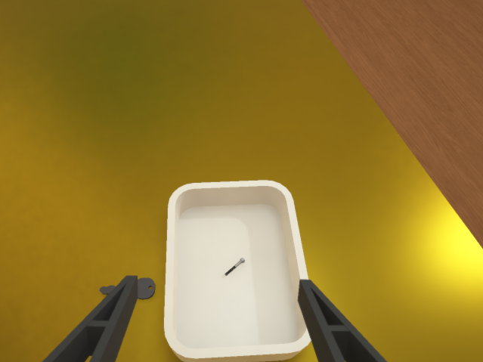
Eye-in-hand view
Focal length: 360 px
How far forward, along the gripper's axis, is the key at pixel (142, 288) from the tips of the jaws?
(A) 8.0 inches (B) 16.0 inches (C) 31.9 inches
(A) 8.0 inches
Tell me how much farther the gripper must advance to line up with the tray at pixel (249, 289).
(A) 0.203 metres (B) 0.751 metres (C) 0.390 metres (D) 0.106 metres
(A) 0.203 metres
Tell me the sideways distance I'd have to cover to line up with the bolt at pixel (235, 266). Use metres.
right by 0.017 metres
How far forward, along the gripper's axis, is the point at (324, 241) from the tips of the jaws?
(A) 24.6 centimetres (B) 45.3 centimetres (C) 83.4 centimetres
(A) 24.6 centimetres
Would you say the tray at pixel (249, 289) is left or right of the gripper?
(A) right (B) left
(A) right
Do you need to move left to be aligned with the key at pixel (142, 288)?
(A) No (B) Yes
(B) Yes
